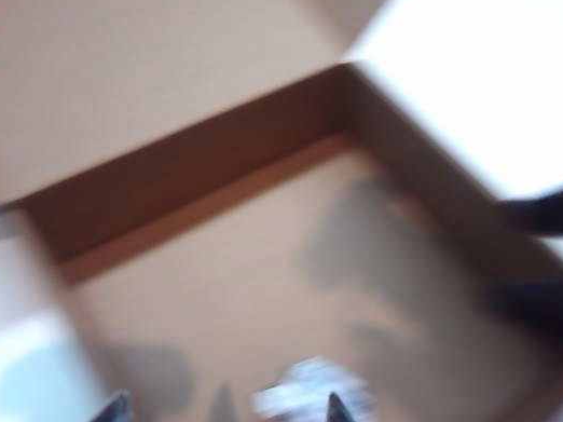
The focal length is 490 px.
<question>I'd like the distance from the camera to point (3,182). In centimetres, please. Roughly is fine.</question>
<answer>21 cm.</answer>
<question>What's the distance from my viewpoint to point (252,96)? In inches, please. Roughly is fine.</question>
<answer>10 in.</answer>
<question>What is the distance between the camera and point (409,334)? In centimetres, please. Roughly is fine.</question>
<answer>26 cm.</answer>
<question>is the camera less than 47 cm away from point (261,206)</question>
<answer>Yes.</answer>
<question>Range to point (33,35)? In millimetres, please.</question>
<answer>253 mm.</answer>
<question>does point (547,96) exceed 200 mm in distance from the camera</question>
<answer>Yes.</answer>
